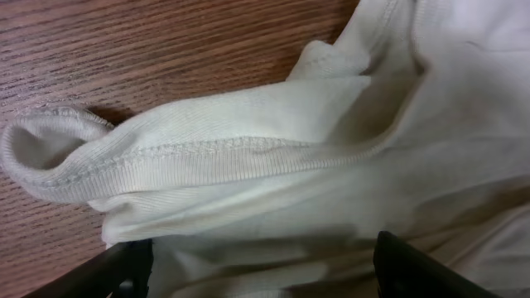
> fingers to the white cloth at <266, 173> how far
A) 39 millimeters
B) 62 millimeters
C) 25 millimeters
C)
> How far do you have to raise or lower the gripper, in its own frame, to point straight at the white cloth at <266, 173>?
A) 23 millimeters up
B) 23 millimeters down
A)
